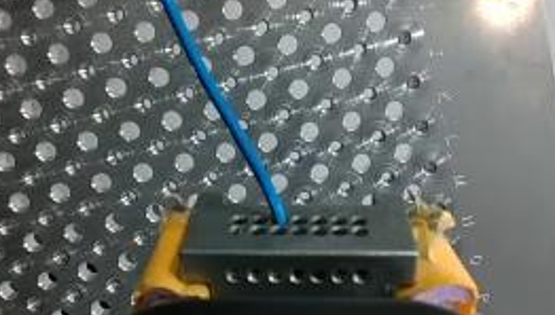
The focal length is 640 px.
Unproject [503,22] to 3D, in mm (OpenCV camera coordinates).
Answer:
(109, -65, 311)

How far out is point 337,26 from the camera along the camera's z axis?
0.314m

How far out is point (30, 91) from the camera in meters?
0.301

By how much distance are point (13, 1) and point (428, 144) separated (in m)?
0.205

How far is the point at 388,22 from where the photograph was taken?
1.026 feet

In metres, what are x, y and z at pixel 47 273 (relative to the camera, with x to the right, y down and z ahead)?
(-0.112, 0.057, 0.312)

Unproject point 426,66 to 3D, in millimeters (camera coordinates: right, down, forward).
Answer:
(74, -45, 316)

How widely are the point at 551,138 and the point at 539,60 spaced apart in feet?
0.131

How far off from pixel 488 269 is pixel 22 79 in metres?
0.249

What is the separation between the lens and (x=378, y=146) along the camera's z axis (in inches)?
12.75

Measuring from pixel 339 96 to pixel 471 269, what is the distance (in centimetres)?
11.6

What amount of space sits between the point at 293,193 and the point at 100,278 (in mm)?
105

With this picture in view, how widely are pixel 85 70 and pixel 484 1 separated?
0.191 meters

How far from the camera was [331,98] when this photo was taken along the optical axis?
0.320 meters

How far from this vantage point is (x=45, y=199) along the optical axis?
0.307 m

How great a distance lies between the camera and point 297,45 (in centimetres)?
31.7

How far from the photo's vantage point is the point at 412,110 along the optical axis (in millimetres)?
320

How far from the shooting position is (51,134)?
0.304 m
